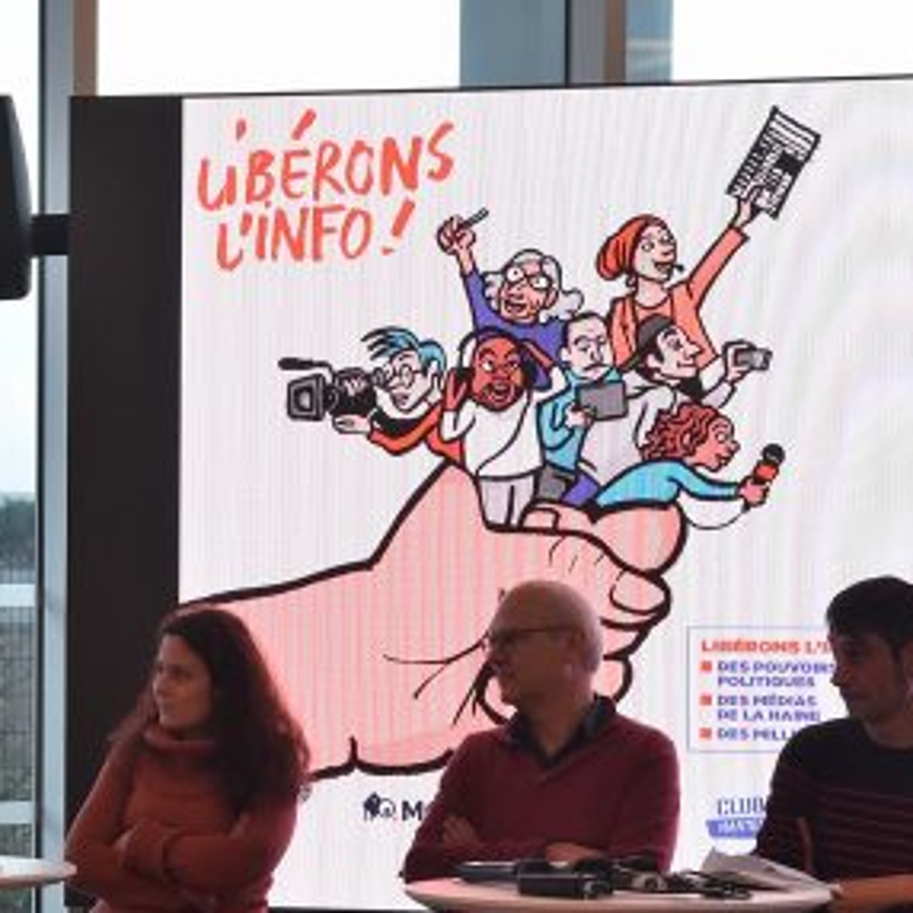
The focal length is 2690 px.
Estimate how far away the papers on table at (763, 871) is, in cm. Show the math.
Edges: (704, 858), (825, 889)
Physical size: about 21.8 cm
Apparent size = sqrt((825 - 704)^2 + (889 - 858)^2) = 125 px
Depth = focal length * physical size / apparent size = 2690 * 21.8 / 125 = 469.1 cm
